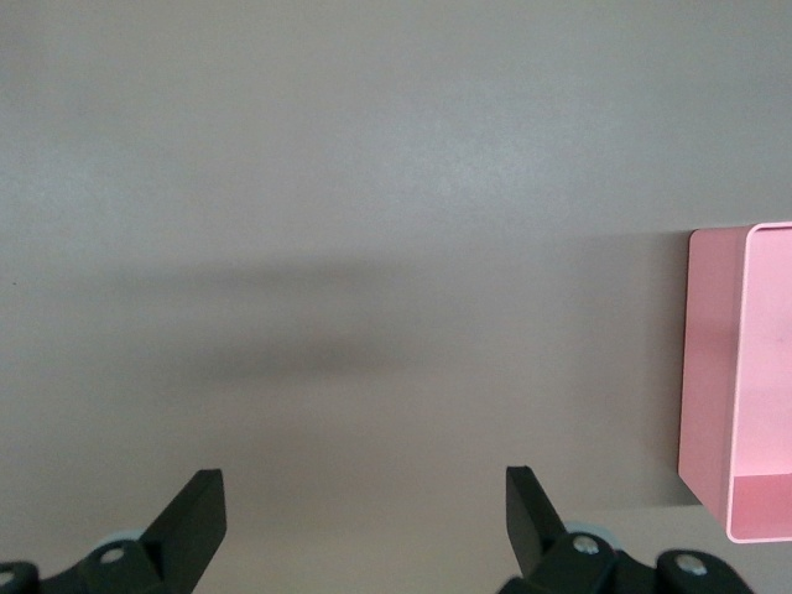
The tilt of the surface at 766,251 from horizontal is 0 deg.
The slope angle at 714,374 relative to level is 86 deg.
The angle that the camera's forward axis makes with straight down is 10 deg.
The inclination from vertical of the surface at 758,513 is 4 deg.
